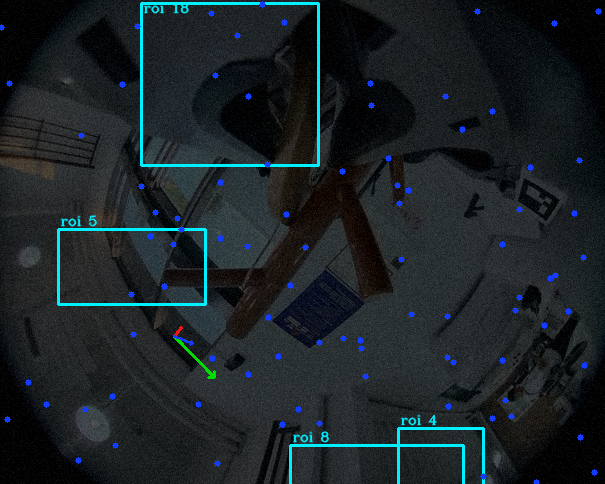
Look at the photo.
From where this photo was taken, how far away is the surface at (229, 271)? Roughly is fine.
Roughly 13 centimeters
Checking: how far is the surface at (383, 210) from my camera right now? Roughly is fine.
Roughly 66 centimeters
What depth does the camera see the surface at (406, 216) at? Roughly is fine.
Roughly 66 centimeters
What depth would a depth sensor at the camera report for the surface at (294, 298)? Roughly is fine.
Roughly 73 centimeters
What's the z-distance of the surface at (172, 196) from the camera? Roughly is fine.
Roughly 120 centimeters
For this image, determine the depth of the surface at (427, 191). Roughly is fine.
Roughly 62 centimeters
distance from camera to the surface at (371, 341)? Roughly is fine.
Roughly 72 centimeters
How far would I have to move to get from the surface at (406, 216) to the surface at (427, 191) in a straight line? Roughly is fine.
Roughly 21 centimeters
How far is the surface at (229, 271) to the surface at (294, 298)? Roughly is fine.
Roughly 67 centimeters
